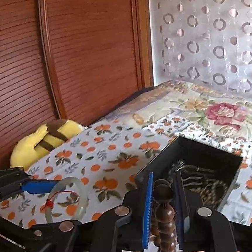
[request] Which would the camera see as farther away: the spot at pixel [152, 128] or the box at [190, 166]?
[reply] I'd go with the spot at pixel [152, 128].
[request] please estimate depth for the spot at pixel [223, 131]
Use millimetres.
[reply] I'd say 843 millimetres.
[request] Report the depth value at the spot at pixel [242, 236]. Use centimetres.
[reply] I'd say 5.6 centimetres.
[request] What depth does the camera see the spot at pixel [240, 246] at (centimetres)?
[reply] Looks like 5.4 centimetres.
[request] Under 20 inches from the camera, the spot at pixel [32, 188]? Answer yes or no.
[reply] Yes
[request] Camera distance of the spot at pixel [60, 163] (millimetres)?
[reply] Roughly 407 millimetres.
